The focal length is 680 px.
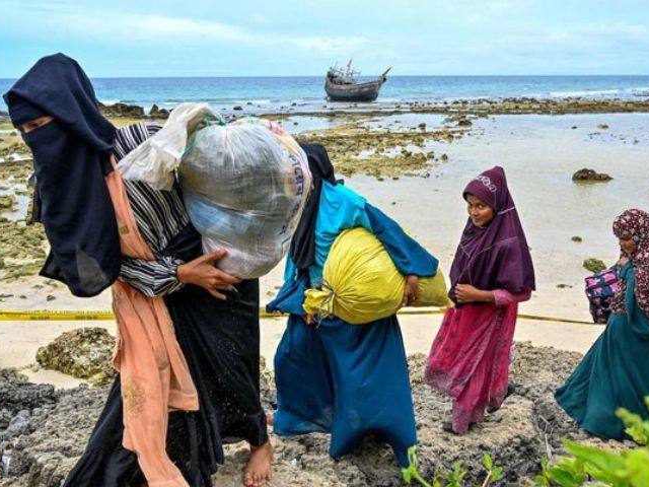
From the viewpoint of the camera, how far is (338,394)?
3056mm

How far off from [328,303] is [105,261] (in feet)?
3.69

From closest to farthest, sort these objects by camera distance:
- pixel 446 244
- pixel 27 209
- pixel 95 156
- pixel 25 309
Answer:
pixel 95 156 < pixel 25 309 < pixel 446 244 < pixel 27 209

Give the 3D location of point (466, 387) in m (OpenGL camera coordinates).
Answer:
(0.73, -0.74, -3.45)

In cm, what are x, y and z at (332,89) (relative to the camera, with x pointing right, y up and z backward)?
(54, 1081, -4757)

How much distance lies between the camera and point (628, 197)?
12591 millimetres

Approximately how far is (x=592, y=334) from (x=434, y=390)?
2.54 meters

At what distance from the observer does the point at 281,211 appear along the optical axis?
7.25 ft

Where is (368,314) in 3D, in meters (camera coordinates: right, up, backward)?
(0.19, -0.30, -2.90)

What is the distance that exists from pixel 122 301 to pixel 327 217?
3.49 ft

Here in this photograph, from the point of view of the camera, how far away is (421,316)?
6264 mm

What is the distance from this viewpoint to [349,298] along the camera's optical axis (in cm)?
287

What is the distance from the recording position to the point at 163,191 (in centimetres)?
218

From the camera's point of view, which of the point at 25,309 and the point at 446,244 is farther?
the point at 446,244

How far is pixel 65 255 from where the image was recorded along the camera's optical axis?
2.03m

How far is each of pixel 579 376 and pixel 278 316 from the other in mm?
2844

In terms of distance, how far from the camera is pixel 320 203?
3.04m

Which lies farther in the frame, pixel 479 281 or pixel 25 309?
pixel 25 309

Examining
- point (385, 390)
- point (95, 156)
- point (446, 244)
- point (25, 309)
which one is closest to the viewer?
point (95, 156)

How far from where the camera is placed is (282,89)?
2945 inches

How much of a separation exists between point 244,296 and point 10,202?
10.1 metres

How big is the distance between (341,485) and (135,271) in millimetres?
1305

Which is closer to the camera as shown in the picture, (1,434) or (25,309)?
(1,434)
